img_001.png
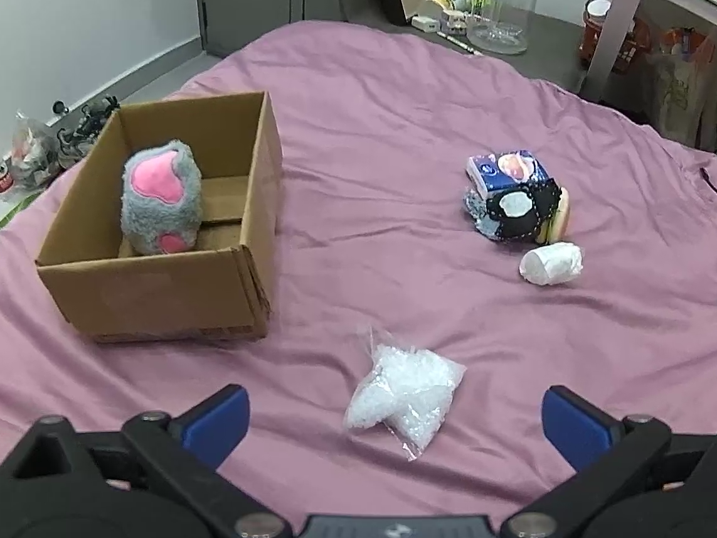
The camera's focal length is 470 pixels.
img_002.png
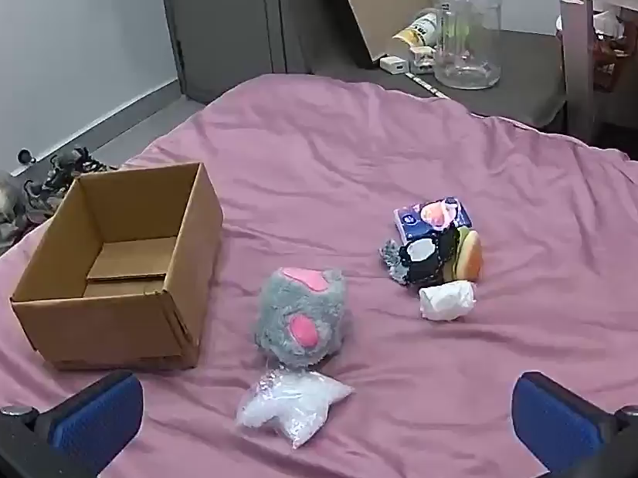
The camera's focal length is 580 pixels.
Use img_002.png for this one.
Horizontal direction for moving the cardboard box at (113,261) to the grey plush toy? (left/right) right
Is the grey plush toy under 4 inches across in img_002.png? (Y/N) Y
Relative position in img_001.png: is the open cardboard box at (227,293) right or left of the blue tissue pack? left
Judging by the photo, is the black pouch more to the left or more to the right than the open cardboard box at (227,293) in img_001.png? right
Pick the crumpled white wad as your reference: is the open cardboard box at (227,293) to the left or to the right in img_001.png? left
